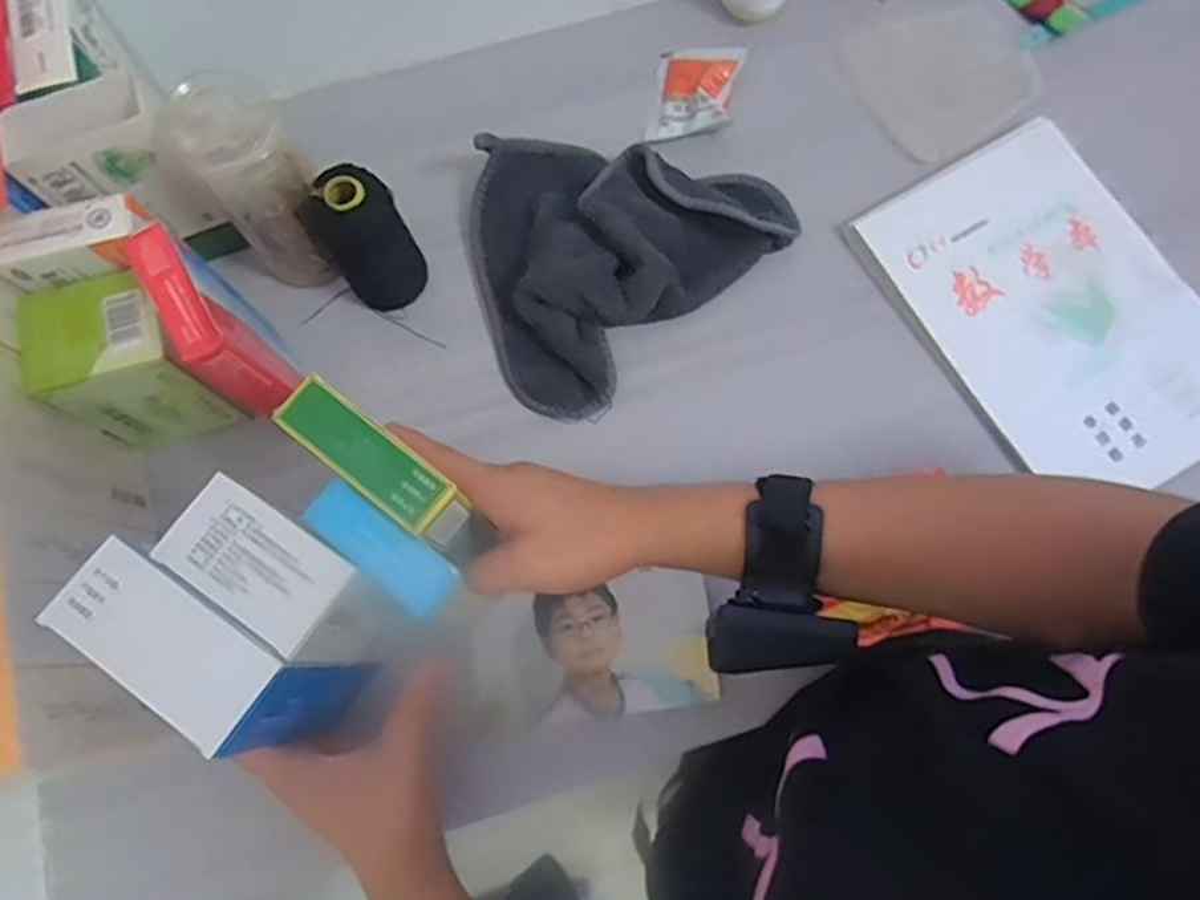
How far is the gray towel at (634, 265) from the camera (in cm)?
53.8
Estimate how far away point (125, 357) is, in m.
0.434
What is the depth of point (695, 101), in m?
0.572
